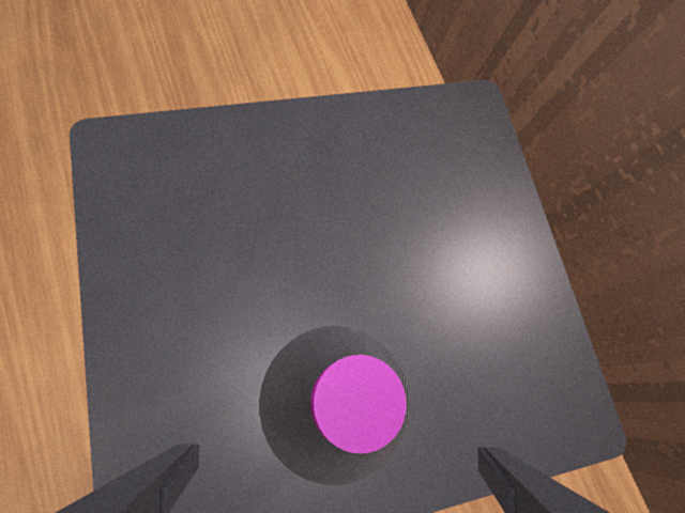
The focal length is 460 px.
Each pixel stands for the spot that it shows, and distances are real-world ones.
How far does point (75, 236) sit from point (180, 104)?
139mm

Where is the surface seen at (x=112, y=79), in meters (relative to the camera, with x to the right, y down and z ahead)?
(-0.195, -0.151, 0.388)

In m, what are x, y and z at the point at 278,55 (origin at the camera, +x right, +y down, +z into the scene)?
(-0.059, -0.186, 0.420)

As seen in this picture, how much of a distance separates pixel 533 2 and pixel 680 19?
0.237 metres

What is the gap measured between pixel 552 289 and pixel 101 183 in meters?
0.380

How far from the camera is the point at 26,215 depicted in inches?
13.54

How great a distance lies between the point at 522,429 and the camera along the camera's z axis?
1.148 feet

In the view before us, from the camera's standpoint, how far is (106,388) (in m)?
0.317

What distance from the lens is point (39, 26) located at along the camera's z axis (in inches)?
15.47

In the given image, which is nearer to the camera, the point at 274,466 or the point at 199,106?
the point at 274,466

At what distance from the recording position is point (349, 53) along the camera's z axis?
432 mm

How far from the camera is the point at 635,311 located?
0.675 metres

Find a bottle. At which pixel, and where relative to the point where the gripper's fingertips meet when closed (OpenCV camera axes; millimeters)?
(339,403), offset (0, -23, -14)

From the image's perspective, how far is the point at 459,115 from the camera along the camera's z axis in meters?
0.428

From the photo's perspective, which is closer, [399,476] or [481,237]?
[399,476]

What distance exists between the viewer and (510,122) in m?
0.435

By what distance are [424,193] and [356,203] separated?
0.061 m
